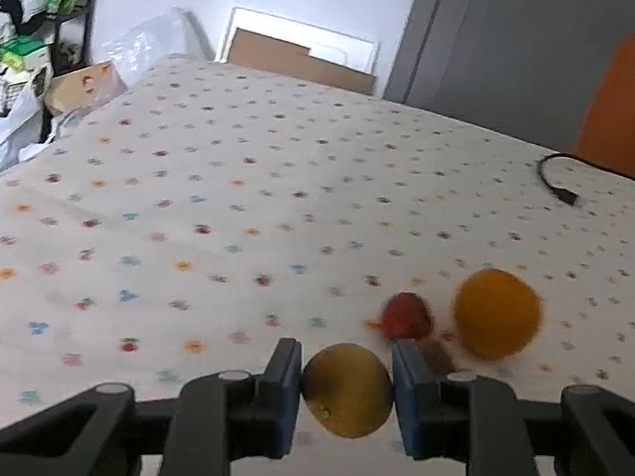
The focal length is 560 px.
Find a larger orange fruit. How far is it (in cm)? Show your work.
Location: (495, 309)
Endpoints: (476, 354), (515, 277)
Size in the image = sqrt((515 - 476)**2 + (354 - 277)**2) = 86 px
Physical size ~ 3.9 cm
Distance from the camera = focal length * physical size / size in the image = 560 * 3.9 / 86 = 25.4 cm
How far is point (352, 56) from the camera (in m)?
1.648
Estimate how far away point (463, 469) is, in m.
0.193
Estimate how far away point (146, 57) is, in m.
1.443
